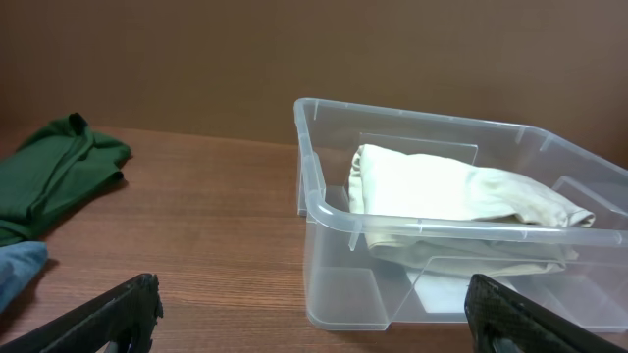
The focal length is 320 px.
**Question:** What lateral correction lines the TCP up with the dark garment seen at (60, 168)? I need it in centimeters. Answer in a sentence.
**Answer:** To be in line with the dark garment seen at (60, 168), the fingertips should slide 30.0 cm to the left.

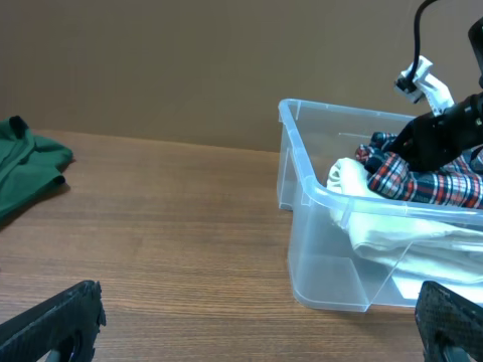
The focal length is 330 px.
**Question:** What lateral correction lines the TCP up with the dark garment seen at (0, 172)? I need it in centimeters. Answer in a sentence.
**Answer:** To be in line with the dark garment seen at (0, 172), the fingertips should slide 30.0 cm to the left.

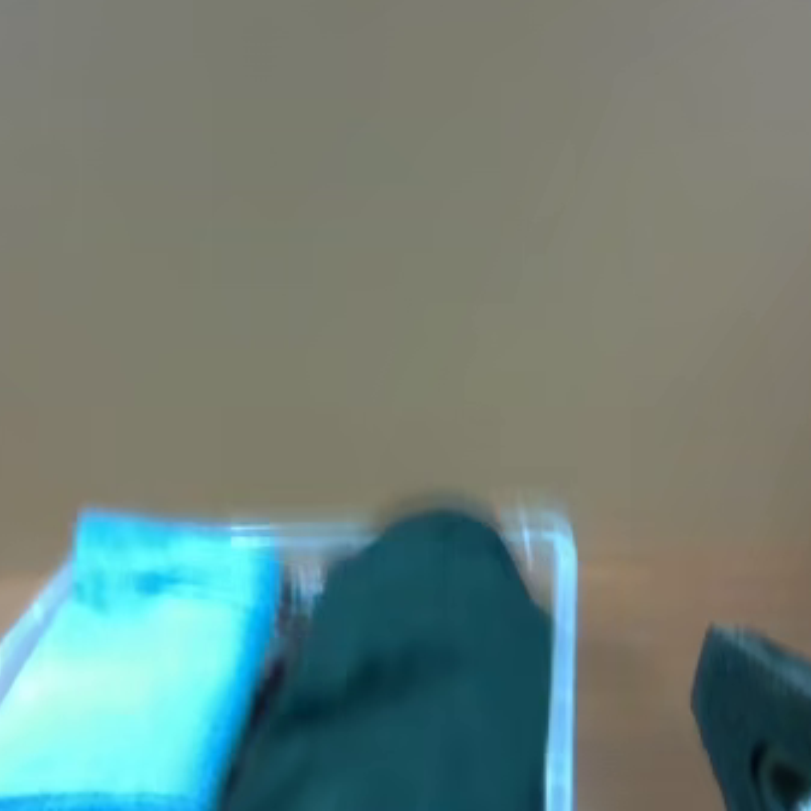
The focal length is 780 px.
**Question:** What lateral correction lines the TCP up with the dark garment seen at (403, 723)? I need it in centimeters. Answer in a sentence.
**Answer:** To be in line with the dark garment, the fingertips should slide 3.0 cm to the right.

